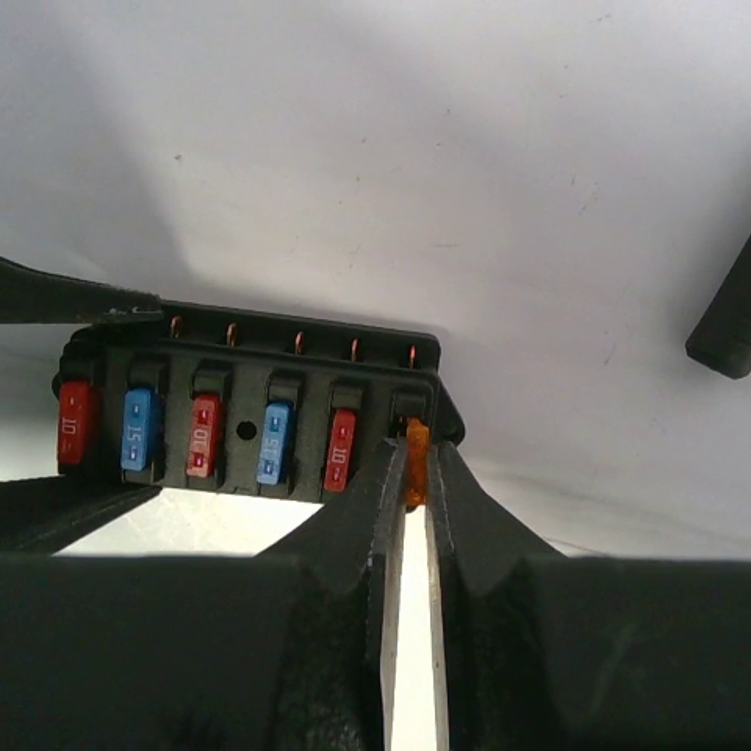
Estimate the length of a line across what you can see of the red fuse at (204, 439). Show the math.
True size ≈ 2.0 cm
Endpoints: (201, 475), (209, 395)
Apparent size = √((209 − 201)² + (475 − 395)²) = 80 px
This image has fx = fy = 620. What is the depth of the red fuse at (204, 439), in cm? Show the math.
Depth = focal length × true size / apparent size = 620 × 2.0 / 80 = 15.5 cm
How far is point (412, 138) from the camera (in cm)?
16.5
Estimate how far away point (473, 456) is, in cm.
18.6
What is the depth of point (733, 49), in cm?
16.4
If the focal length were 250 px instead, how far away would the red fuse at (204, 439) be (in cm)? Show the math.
Depth = focal length × true size / apparent size = 250 × 2.0 / 80 = 6.2 cm
